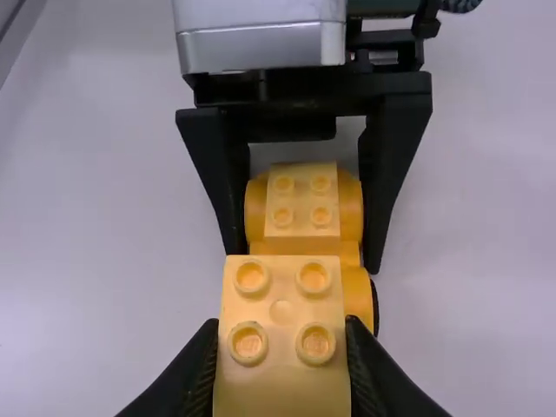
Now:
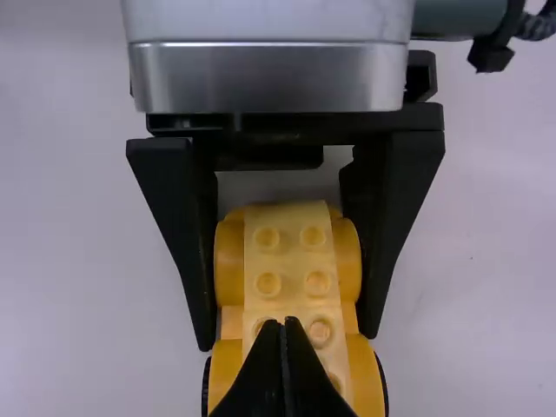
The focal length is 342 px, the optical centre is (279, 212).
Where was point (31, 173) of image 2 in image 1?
[103, 147]
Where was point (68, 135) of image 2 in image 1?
[130, 118]
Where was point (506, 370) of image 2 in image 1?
[491, 302]
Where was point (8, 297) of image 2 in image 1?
[88, 237]
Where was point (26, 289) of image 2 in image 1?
[101, 232]
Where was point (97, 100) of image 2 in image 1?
[153, 90]
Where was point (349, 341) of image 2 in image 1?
[346, 262]
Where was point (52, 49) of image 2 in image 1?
[118, 52]
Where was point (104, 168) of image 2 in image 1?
[158, 143]
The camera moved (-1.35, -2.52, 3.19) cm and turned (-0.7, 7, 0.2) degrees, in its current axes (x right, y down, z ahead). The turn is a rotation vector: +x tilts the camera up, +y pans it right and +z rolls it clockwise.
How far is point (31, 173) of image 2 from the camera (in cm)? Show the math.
Same point in image 1: (103, 147)
Lens distortion: small
With the camera's turn undone = (103, 147) rotated by (0.7, -7, -0.2) degrees = (46, 138)
Parallax in y = 138 - 173 = -35 px
Pixels from centre = 138 - 212 = -74 px
Depth = (focal length × move down - pixels from centre × move ahead) / parallax = (342 × (-2.52) - (-74) × 3.19) / (-35) = (-861.84 - (-236.06)) / (-35) = -625.78 / (-35) = 17.9 cm
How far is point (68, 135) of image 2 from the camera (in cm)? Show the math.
Same point in image 1: (130, 118)
Lens distortion: small
With the camera's turn undone = (130, 118) rotated by (0.7, -7, -0.2) degrees = (76, 108)
Parallax in y = 108 - 135 = -27 px
Pixels from centre = 108 - 212 = -104 px
Depth = (focal length × move down - pixels from centre × move ahead) / parallax = (342 × (-2.52) - (-104) × 3.19) / (-27) = (-861.84 - (-331.76)) / (-27) = -530.08 / (-27) = 19.6 cm
